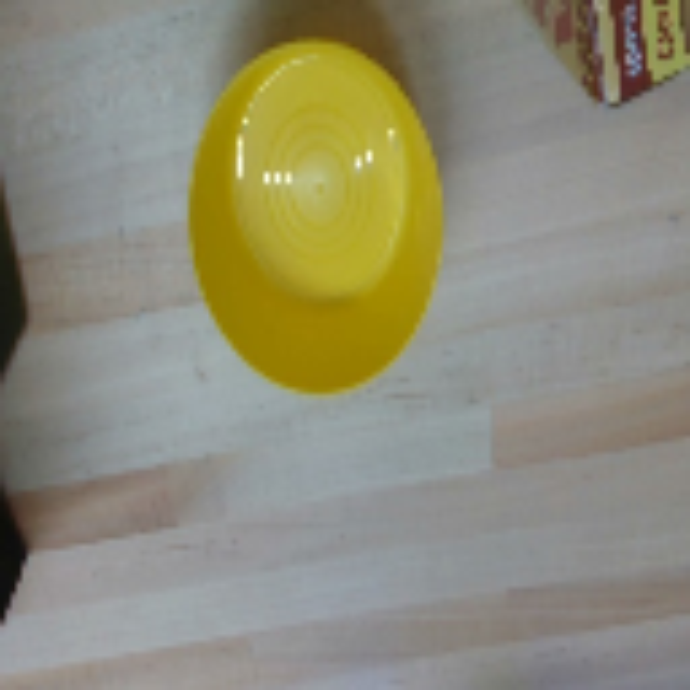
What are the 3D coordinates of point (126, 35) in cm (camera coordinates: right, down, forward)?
(-10.6, -11.2, 32.6)

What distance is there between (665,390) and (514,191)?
0.13 metres

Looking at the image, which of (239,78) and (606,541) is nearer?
(239,78)

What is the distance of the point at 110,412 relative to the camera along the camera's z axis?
15.60 inches

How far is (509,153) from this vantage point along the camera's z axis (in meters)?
0.34

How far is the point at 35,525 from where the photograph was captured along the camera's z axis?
42.4cm

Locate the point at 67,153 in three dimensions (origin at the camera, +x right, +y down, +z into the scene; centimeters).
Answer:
(-14.3, -7.3, 34.6)

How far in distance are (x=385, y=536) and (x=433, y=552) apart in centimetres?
3.3

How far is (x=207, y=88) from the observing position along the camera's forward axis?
1.096 ft

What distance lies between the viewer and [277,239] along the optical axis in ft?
1.16

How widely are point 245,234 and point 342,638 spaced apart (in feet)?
0.74

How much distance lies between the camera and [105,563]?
43.4 cm

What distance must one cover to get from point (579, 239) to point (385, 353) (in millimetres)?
117

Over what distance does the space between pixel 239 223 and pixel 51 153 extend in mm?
100

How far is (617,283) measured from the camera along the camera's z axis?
367 millimetres

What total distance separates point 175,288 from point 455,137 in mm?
163

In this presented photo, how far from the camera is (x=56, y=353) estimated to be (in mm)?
383

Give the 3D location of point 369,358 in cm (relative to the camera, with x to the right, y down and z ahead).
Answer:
(1.2, 0.6, 33.7)

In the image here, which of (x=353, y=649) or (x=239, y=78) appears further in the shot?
(x=353, y=649)

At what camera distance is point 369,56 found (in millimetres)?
329
